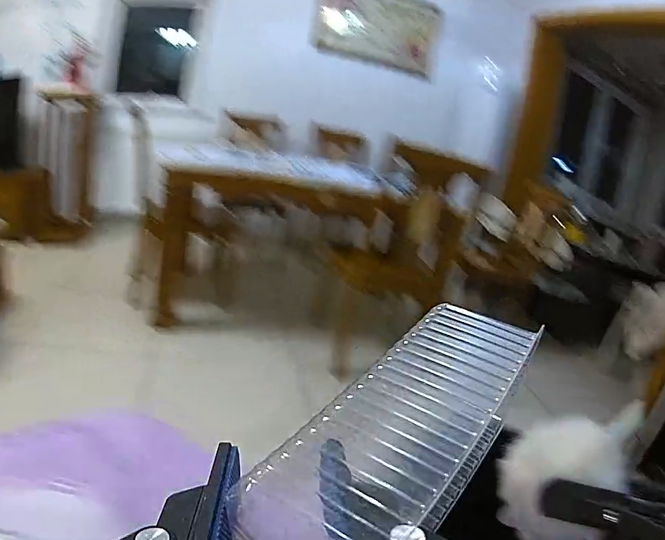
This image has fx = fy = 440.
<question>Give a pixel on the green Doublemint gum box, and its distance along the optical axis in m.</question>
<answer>I don't see a green Doublemint gum box.</answer>
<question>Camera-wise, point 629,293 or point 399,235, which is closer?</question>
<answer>Point 399,235</answer>
